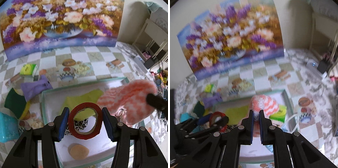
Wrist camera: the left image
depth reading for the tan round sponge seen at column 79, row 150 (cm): 15.2
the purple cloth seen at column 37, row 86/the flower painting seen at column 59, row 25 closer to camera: purple cloth
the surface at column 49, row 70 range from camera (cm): 26.6
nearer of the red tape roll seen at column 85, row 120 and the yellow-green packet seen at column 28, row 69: red tape roll
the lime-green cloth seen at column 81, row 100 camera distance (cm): 22.1
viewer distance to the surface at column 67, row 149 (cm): 15.8
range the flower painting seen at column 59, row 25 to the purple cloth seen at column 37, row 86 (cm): 25.6
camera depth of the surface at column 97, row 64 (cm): 30.6
